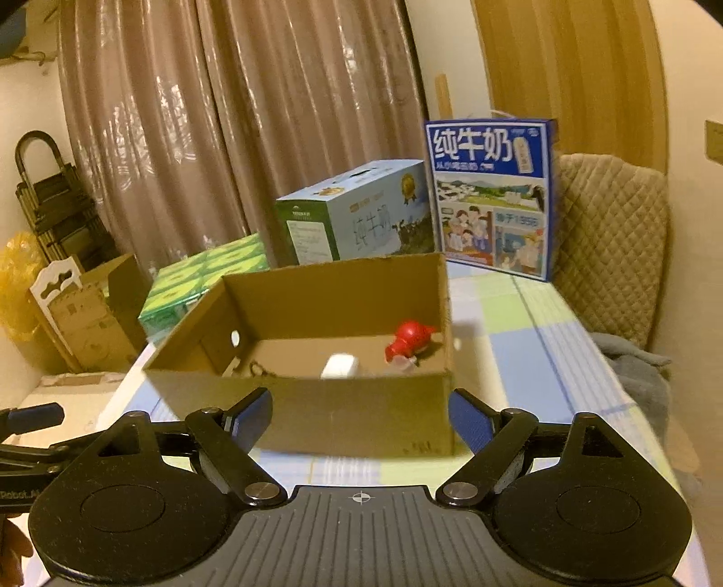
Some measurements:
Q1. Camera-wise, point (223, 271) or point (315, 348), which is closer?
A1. point (315, 348)

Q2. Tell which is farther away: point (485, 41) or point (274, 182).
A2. point (274, 182)

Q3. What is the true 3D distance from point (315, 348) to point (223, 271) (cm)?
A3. approximately 24.9cm

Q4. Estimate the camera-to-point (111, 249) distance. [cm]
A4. approximately 159.5cm

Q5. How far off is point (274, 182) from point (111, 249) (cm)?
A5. approximately 114.4cm

